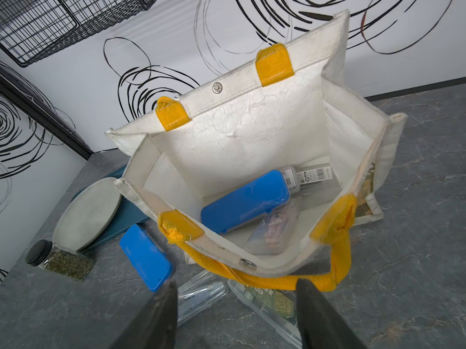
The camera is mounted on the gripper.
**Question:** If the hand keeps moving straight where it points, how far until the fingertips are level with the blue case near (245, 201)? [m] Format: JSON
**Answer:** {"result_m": 0.213}

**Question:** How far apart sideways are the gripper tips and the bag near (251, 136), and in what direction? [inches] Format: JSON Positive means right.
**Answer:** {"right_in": 0.7}

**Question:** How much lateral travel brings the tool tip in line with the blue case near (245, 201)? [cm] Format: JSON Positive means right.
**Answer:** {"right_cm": 1.1}

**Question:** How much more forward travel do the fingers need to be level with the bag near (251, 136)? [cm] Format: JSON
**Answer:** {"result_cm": 22.2}

